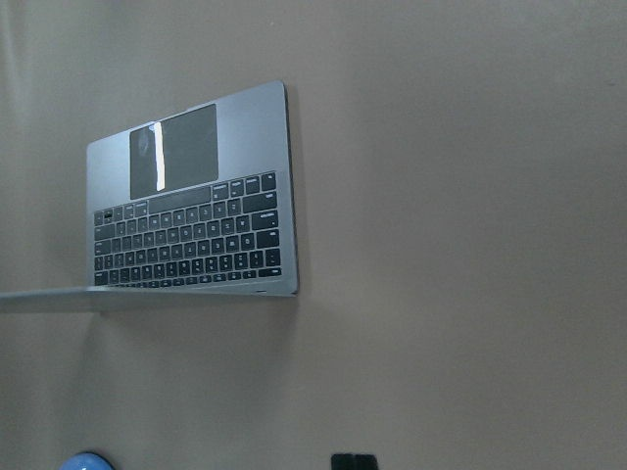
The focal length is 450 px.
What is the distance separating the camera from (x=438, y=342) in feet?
1.182

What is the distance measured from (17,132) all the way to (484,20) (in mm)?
678

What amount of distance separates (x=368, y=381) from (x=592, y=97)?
0.277 m

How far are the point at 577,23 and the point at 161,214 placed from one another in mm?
428

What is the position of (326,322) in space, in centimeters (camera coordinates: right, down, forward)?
(1.1, 8.1, 40.9)

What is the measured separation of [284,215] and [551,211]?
225mm

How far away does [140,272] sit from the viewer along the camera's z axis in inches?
20.37

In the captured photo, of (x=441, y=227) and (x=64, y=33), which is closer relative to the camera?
(x=441, y=227)

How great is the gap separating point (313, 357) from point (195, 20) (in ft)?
1.321

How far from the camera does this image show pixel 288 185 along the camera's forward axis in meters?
0.432

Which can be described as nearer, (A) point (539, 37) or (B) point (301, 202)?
(A) point (539, 37)

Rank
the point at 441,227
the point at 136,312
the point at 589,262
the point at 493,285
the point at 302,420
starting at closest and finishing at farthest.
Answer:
the point at 589,262 → the point at 493,285 → the point at 441,227 → the point at 302,420 → the point at 136,312

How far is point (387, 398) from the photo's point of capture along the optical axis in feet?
1.234

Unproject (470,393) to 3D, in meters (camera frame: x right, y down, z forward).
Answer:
(0.119, 0.122, 0.345)

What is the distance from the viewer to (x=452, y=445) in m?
0.348

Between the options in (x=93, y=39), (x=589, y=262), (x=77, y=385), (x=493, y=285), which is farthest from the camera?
(x=93, y=39)

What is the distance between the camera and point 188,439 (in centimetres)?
47.5

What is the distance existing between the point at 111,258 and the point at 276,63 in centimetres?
30.1

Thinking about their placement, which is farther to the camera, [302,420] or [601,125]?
[302,420]

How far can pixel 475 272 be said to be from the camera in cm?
35.1

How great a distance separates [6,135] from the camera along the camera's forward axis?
0.706 meters

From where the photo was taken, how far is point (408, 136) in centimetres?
38.8

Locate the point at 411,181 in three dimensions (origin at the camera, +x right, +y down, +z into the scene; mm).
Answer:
(82, -44, 382)
